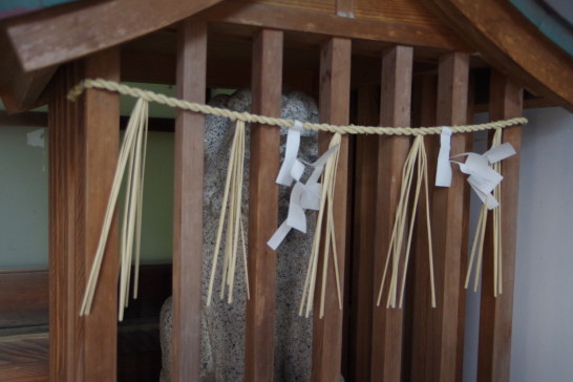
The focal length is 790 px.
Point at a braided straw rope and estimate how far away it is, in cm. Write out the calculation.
Position in the image: (269, 120)
Opposite edges: (70, 91), (524, 123)
Size in the image = sqrt((524 - 70)^2 + (123 - 91)^2) = 455 px
Real size ≈ 65.5 cm
Depth = focal length * real size / size in the image = 790 * 65.5 / 455 = 113.7 cm
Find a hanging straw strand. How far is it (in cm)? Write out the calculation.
Position in the image: (113, 200)
Opposite edges: (82, 314), (141, 100)
Size in the image = sqrt((141 - 82)^2 + (314 - 100)^2) = 222 px
Real size ≈ 32.1 cm
Depth = focal length * real size / size in the image = 790 * 32.1 / 222 = 114.2 cm
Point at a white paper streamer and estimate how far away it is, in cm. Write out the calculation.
Position in the image: (299, 189)
Opposite edges: (275, 249), (301, 124)
Size in the image = sqrt((301 - 275)^2 + (249 - 124)^2) = 128 px
Real size ≈ 20.3 cm
Depth = focal length * real size / size in the image = 790 * 20.3 / 128 = 125.3 cm
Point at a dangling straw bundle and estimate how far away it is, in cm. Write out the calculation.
Position in the image: (130, 210)
Opposite edges: (120, 319), (143, 101)
Size in the image = sqrt((143 - 120)^2 + (319 - 101)^2) = 219 px
Real size ≈ 32.0 cm
Depth = focal length * real size / size in the image = 790 * 32.0 / 219 = 115.4 cm
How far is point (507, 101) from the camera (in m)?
1.415
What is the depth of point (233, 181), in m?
1.241
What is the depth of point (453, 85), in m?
1.353
